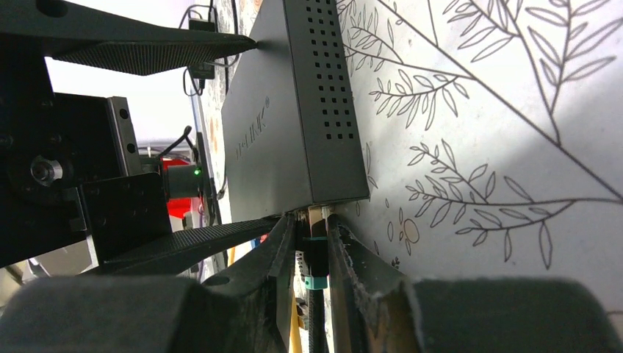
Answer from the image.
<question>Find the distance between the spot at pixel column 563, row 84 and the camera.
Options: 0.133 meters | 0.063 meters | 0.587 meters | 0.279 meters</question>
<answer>0.063 meters</answer>
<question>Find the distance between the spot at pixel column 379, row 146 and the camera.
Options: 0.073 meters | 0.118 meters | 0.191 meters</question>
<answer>0.118 meters</answer>
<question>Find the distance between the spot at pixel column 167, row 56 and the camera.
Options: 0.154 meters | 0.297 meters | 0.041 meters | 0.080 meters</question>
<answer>0.154 meters</answer>
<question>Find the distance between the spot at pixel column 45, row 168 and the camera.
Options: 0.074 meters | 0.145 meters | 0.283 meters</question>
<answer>0.145 meters</answer>
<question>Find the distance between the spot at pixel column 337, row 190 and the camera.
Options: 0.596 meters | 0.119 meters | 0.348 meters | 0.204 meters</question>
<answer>0.119 meters</answer>
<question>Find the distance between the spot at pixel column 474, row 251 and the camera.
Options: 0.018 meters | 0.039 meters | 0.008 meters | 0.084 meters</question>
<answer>0.084 meters</answer>
